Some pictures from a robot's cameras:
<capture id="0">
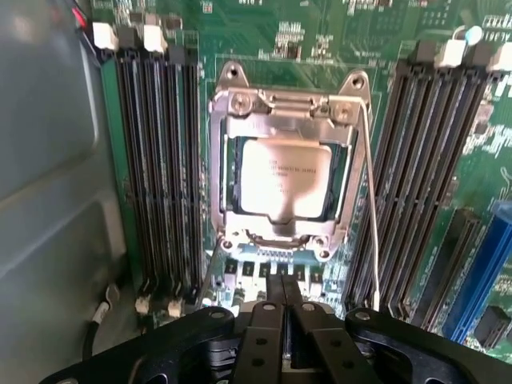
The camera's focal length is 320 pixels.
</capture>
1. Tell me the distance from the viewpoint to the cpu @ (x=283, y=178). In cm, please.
15.5 centimeters
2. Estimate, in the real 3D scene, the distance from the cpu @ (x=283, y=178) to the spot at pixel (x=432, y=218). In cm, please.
8.2 centimeters
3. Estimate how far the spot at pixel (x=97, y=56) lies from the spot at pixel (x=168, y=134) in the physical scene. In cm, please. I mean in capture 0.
4.5 centimeters
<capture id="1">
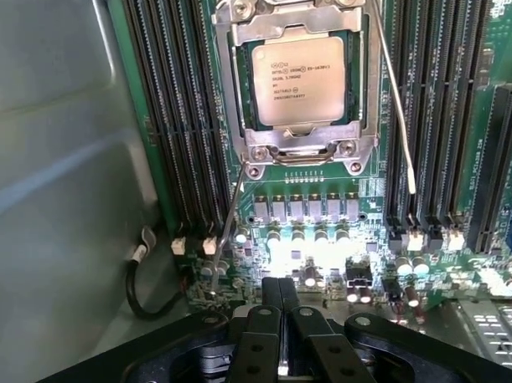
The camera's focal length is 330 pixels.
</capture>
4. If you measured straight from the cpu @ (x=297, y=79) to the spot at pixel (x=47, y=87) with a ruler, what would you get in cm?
10.6 centimeters
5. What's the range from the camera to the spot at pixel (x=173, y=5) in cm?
15.4 centimeters
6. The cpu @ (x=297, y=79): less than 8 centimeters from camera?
no
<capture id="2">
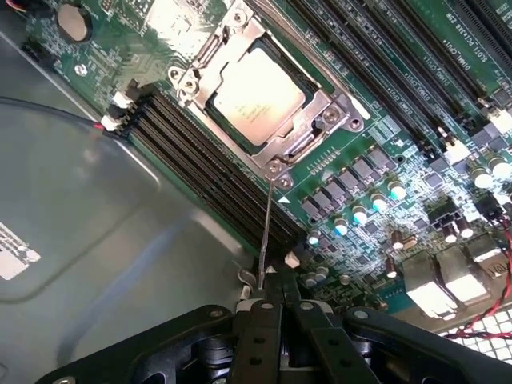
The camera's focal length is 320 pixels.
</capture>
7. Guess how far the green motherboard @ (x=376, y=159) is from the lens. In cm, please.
17.3 centimeters
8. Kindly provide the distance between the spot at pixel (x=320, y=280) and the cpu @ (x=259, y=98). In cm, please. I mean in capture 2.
13.2 centimeters
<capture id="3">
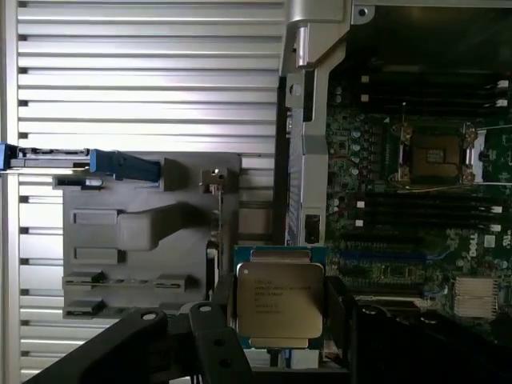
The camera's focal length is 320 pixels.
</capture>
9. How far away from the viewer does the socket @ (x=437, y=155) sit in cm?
35.3 centimeters
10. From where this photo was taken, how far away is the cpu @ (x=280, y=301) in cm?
13.9 centimeters
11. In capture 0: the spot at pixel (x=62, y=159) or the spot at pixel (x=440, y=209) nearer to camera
the spot at pixel (x=62, y=159)
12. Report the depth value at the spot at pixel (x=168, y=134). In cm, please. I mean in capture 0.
15.6 centimeters
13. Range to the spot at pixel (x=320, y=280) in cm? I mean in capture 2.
22.3 centimeters
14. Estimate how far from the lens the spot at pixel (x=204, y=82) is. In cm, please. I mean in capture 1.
16.9 centimeters
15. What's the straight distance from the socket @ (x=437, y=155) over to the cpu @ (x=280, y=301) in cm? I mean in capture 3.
30.3 centimeters
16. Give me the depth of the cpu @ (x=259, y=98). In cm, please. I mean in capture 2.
17.4 centimeters
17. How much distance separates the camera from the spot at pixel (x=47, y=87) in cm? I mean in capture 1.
12.8 centimeters
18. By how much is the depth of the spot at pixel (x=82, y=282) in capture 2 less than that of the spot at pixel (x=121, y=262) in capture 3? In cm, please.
23.1 centimeters
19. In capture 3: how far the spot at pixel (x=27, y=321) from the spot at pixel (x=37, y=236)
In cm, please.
11.2 centimeters
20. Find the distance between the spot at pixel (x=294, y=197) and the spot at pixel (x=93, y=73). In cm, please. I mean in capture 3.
30.4 centimeters
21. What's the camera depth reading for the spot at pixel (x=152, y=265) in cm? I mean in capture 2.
18.6 centimeters
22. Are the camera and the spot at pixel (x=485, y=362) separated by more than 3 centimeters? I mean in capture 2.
yes
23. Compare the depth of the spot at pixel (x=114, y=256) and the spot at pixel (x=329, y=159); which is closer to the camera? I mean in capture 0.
the spot at pixel (x=329, y=159)
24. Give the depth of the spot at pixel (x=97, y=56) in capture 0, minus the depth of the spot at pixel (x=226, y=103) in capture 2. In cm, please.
-4.7 centimeters
